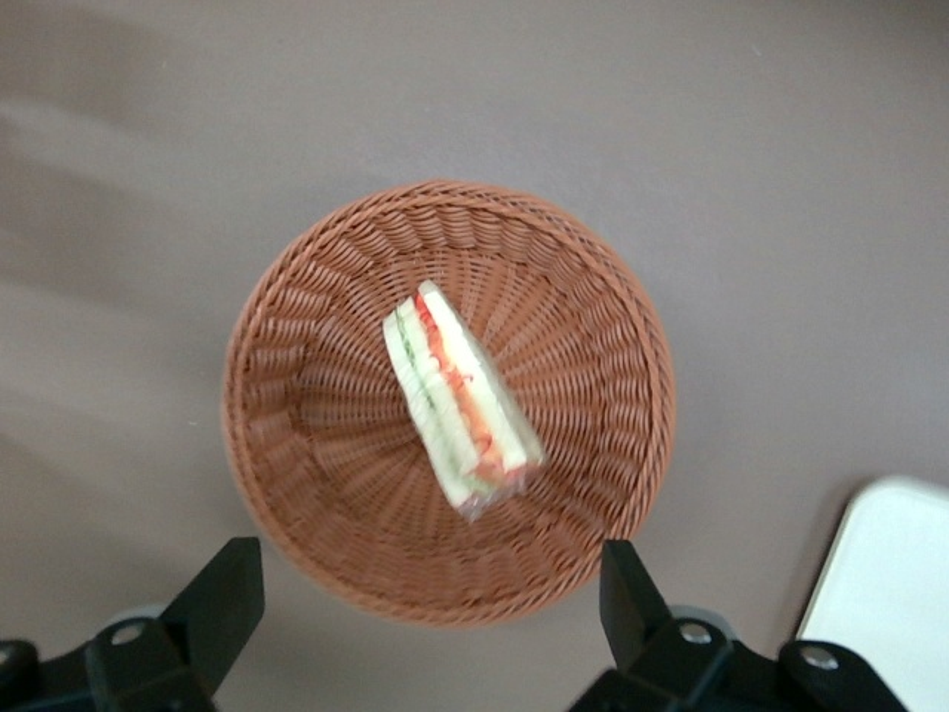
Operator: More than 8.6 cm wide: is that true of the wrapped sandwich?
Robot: No.
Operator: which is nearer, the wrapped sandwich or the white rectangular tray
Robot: wrapped sandwich
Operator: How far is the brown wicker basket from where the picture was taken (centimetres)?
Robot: 41.8
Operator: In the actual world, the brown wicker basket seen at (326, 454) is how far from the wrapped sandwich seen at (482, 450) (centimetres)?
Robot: 16.2
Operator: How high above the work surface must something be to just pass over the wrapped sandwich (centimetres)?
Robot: 12.8
